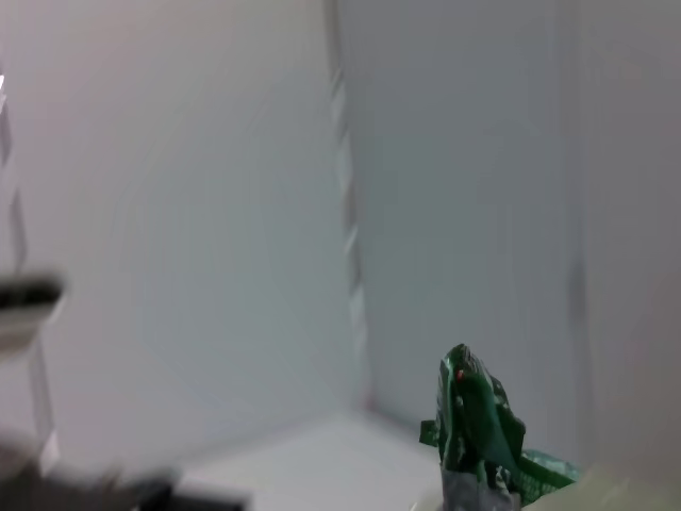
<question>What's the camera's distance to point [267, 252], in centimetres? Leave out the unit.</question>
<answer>84.9</answer>
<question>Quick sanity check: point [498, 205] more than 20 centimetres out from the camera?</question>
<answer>Yep.</answer>
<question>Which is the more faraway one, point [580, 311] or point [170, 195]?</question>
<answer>point [170, 195]</answer>
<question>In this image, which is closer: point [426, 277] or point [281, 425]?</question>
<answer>point [426, 277]</answer>
